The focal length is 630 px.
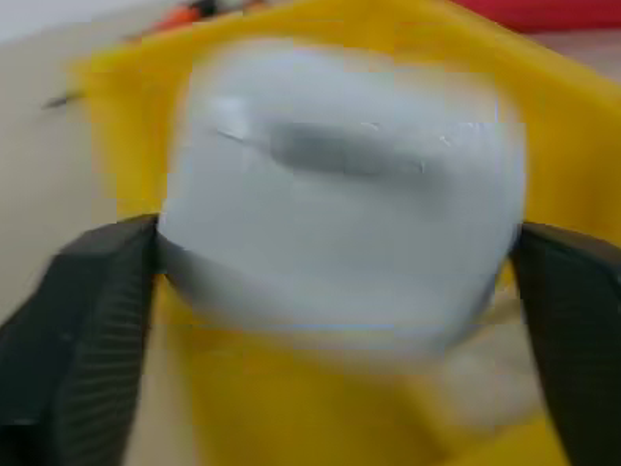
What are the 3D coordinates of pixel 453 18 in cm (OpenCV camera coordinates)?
(5.0, -7.6, 21.6)

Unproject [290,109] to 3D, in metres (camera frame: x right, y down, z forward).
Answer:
(-0.003, -0.018, 0.090)

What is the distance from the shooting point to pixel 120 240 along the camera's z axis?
0.285 ft

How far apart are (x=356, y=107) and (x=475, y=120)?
0.02m

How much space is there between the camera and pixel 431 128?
86 mm

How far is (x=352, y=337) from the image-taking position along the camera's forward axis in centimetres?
9.2

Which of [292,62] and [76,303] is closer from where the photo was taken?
[76,303]

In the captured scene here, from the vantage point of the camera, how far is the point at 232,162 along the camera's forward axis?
9.1 centimetres

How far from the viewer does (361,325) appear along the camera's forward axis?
92 millimetres

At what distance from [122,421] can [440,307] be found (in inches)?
1.79

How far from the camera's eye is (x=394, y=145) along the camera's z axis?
0.09 meters

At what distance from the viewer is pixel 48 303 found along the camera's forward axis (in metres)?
0.07

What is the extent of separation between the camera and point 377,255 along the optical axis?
0.298 ft

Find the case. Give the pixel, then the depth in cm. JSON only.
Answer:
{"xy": [341, 200], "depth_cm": 9.0}

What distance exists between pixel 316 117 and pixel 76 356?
0.150ft
